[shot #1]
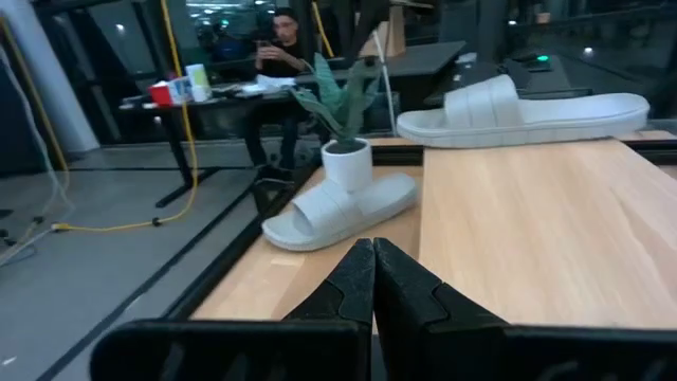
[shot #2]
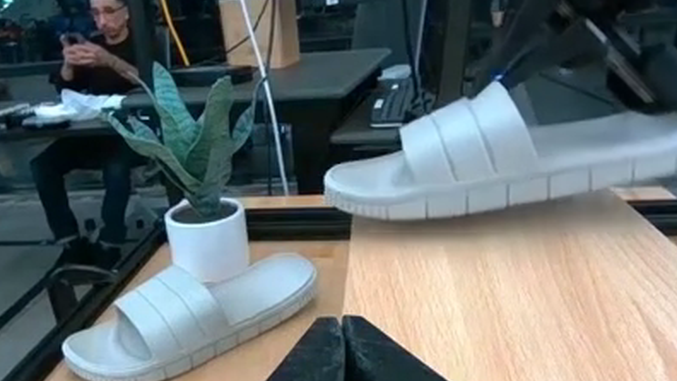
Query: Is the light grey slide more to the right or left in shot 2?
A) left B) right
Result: B
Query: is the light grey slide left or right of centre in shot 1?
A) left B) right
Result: B
